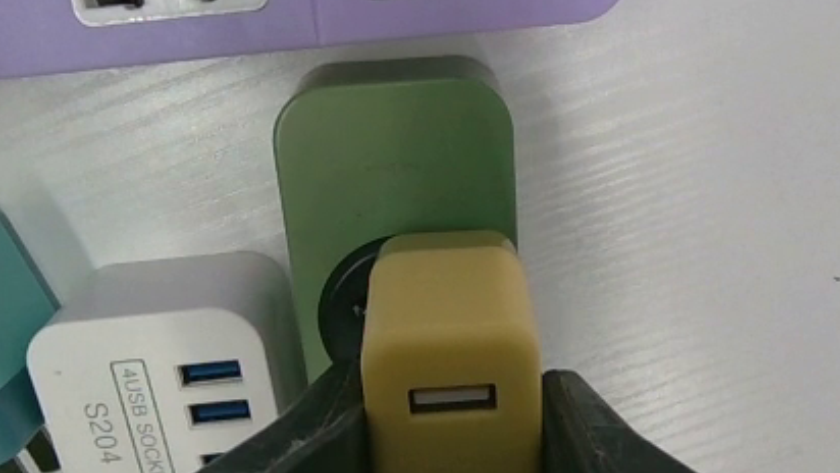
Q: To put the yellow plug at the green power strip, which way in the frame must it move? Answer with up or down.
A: up
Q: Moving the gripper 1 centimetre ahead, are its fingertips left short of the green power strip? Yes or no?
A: yes
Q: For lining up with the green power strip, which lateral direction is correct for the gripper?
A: left
